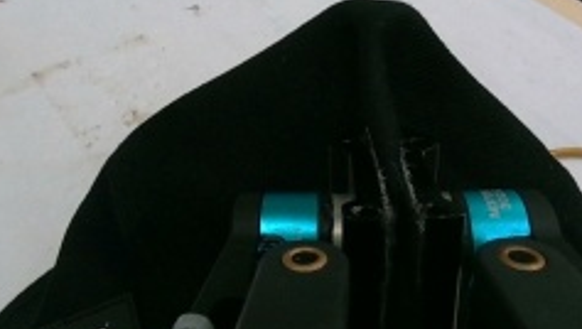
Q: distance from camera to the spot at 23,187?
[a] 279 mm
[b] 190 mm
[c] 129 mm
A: [a]
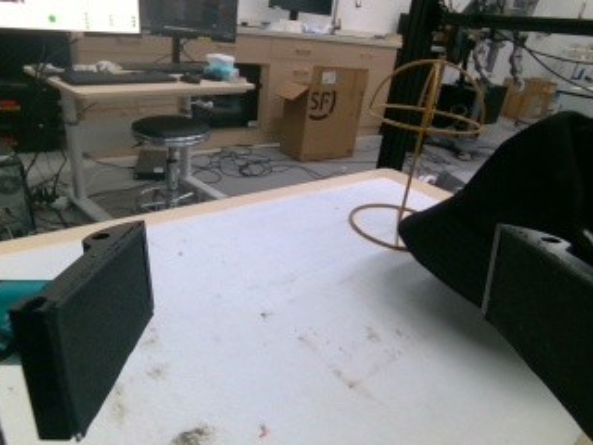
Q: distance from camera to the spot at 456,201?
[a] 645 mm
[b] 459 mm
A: [b]
